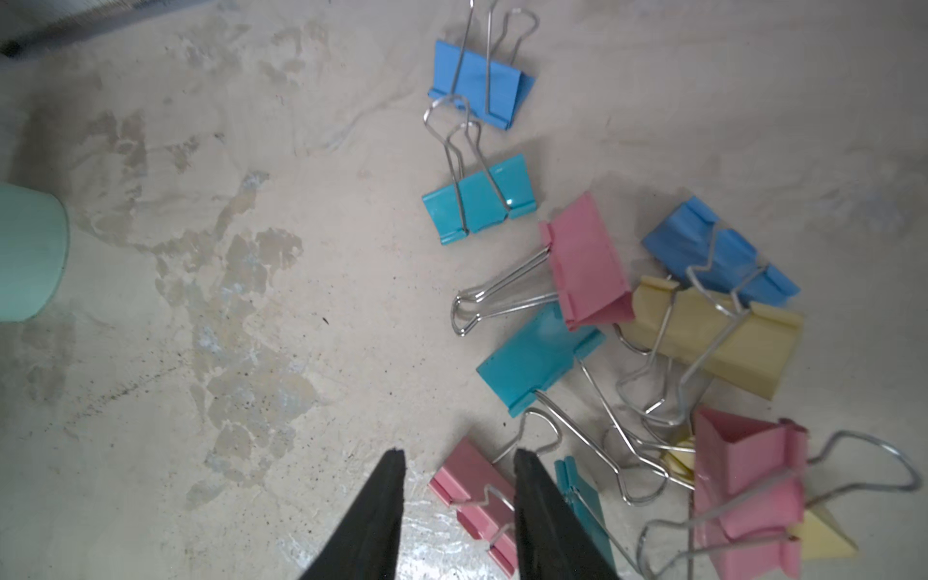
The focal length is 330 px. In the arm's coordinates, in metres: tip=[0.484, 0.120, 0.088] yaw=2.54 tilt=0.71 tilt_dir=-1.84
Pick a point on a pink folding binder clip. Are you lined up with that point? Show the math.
Pink folding binder clip: at (746, 450)
Where the gripper would land if lowered vertically: (497, 428)
Offset right in the image: about 0.084 m
Offset up in the image: about 0.005 m (measured parallel to the ground, though from here the point appears below the landing spot)
Image right, in the arm's axes = (cos(yaw), sin(yaw)) = (cos(2.54), sin(2.54)) = (-0.824, 0.566)
Image up, in the arm's axes = (-sin(yaw), cos(yaw)) = (-0.566, -0.824)
Move = offset right * image right + offset up * image up = 0.084 * (-0.824, 0.566) + 0.005 * (-0.566, -0.824) = (-0.072, 0.043) m
Goal = tip + move = (0.484, 0.120) + (-0.072, 0.043) = (0.412, 0.163) m
Distance to move = sqrt((-0.072)^2 + 0.043^2) = 0.084 m
Lined up (within 0.02 m)? 0.084 >= 0.02, so no
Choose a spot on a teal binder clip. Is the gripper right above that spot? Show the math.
Teal binder clip: at (527, 365)
Where the gripper would land if lowered vertically: (497, 428)
Offset right in the image: about 0.016 m
Offset up in the image: about 0.028 m
Image right, in the arm's axes = (cos(yaw), sin(yaw)) = (cos(2.54), sin(2.54)) = (-0.824, 0.566)
Image up, in the arm's axes = (-sin(yaw), cos(yaw)) = (-0.566, -0.824)
Move = offset right * image right + offset up * image up = 0.016 * (-0.824, 0.566) + 0.028 * (-0.566, -0.824) = (-0.029, -0.014) m
Goal = tip + move = (0.484, 0.120) + (-0.029, -0.014) = (0.455, 0.106) m
Distance to move = sqrt((-0.029)^2 + (-0.014)^2) = 0.032 m
Lined up (within 0.02 m)? 0.032 >= 0.02, so no
